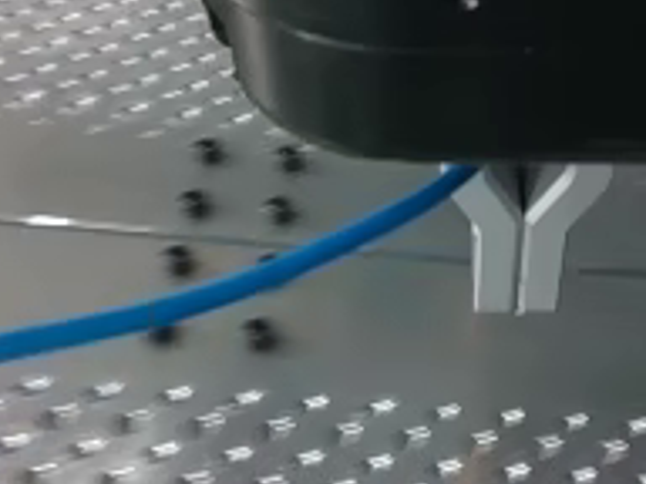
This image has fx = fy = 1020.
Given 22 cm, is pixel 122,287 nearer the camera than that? No.
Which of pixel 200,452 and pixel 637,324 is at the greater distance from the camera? Pixel 637,324.
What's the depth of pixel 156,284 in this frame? 34.0 cm.
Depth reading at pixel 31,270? 34.1 cm.
